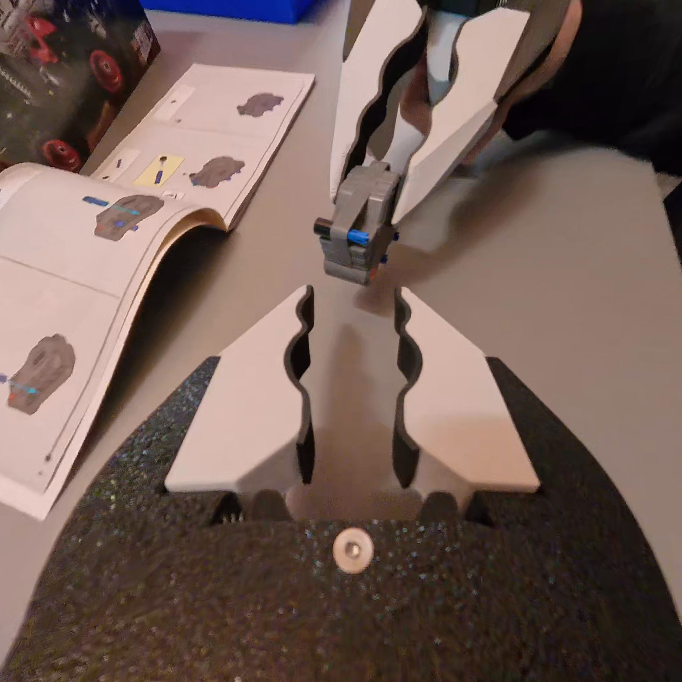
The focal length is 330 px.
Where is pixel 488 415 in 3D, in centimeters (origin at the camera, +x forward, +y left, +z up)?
(7.6, -3.5, -1.7)

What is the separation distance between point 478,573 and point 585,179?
0.284m

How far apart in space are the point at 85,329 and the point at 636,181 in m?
0.364

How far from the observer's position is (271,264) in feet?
0.696

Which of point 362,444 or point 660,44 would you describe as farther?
point 660,44

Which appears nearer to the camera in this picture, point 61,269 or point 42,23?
point 61,269

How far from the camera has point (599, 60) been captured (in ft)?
0.656

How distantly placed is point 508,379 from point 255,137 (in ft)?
0.910

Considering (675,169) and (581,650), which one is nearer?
(581,650)

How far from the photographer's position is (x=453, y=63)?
0.138m

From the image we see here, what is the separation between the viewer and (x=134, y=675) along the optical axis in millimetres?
42

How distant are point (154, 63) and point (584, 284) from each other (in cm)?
44.0

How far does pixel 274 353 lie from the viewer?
0.318 feet

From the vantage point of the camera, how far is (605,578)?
0.166 feet

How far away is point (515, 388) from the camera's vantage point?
8.3cm

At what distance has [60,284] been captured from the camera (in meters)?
0.178

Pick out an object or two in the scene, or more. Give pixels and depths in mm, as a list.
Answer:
- grey lego assembly (358,226): 140 mm
- dark product box (49,39): 228 mm
- open instruction booklet (201,137): 269 mm
- black pin (323,226): 136 mm

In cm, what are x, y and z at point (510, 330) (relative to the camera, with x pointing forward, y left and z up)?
(18.2, -9.6, 0.7)
